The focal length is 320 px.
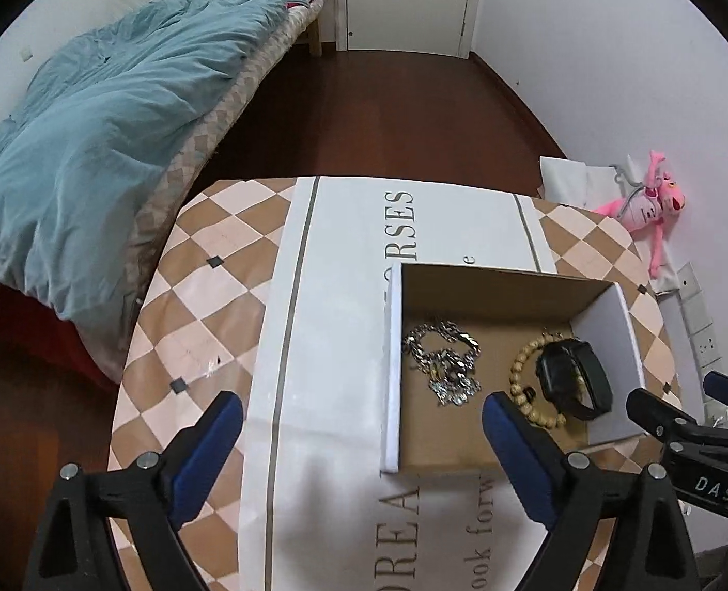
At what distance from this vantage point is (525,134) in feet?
4.076

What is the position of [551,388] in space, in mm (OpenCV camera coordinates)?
(148, 72, 211)

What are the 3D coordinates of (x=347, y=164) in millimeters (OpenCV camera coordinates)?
(-57, -460, 1045)

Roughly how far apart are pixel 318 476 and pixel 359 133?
123.0cm

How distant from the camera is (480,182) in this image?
1.027 metres

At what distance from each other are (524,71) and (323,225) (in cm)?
163.1

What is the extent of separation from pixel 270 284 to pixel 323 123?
1.172m

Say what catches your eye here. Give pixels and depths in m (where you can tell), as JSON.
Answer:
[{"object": "black wristband", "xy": [573, 377]}, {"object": "cardboard box", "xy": [612, 346], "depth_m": 0.186}, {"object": "silver chain", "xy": [444, 362]}]

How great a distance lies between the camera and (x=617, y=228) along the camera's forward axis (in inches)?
12.54

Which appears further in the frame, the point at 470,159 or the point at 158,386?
the point at 470,159

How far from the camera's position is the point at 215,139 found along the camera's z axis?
1.490 feet

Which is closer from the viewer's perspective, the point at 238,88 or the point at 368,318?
the point at 368,318

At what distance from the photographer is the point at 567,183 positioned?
734mm

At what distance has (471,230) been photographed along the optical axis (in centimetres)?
30.0

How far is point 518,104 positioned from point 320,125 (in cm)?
104.2

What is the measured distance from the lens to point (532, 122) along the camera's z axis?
3.965 ft

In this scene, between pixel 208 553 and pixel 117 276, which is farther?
pixel 117 276

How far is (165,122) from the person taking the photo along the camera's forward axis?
1.019 feet
